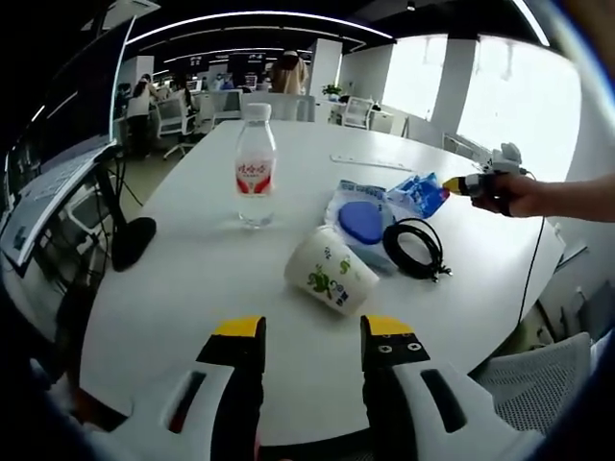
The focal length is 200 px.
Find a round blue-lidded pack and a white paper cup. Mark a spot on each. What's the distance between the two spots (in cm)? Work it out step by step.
Round blue-lidded pack: pixel (359, 218), depth ≈ 32.2 cm
White paper cup: pixel (323, 266), depth ≈ 18.6 cm
Difference across the image ≈ 8.4 cm
Depth difference = 32.2 - 18.6 = 13.6 cm
Distance = sqrt(difference across the image^2 + depth difference^2) = sqrt(8.4^2 + 13.6^2) = 16.0 cm
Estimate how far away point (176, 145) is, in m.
2.242
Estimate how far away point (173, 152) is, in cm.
236.5
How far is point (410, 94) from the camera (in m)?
2.913
